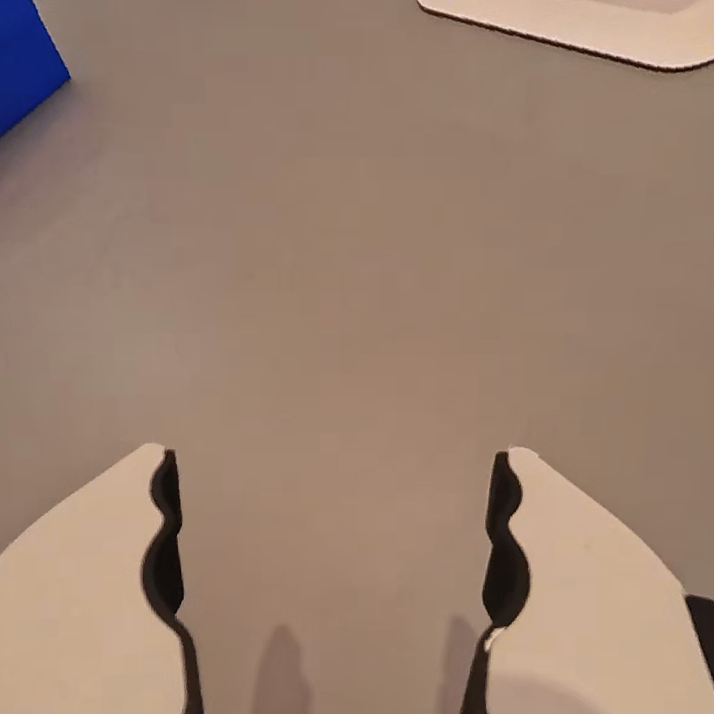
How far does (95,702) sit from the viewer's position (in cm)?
6.6

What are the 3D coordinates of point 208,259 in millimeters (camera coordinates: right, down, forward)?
(-93, -55, 444)

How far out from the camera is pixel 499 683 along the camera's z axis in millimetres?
71

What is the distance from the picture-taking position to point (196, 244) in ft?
1.49

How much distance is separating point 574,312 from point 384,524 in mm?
143

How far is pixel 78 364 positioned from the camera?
0.42m

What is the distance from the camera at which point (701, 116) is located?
0.41m

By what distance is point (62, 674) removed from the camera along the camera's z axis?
0.228ft

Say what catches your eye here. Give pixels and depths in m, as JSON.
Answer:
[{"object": "grey table", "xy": [405, 220], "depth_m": 0.419}]

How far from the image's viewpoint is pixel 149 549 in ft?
0.30

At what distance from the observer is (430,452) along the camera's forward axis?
32.0 cm

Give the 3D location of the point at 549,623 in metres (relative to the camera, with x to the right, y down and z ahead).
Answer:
(0.025, 0.034, 0.080)

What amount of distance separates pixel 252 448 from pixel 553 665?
0.934 ft
